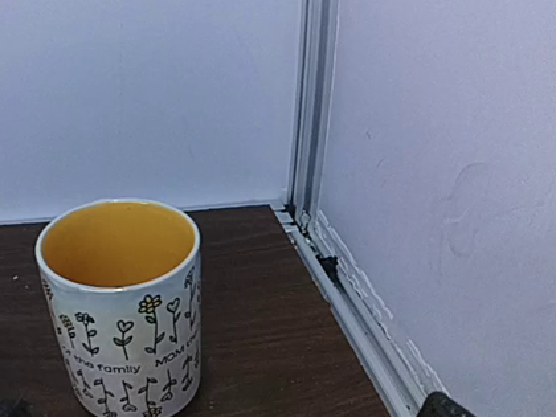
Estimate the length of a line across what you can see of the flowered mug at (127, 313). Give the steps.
Actual size ≈ 7.9 cm
Edges: (50, 313), (199, 313)
Size in the image = 199 - 50 = 149 px
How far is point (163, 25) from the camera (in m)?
0.43
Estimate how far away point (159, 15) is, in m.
0.43
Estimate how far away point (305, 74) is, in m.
0.47
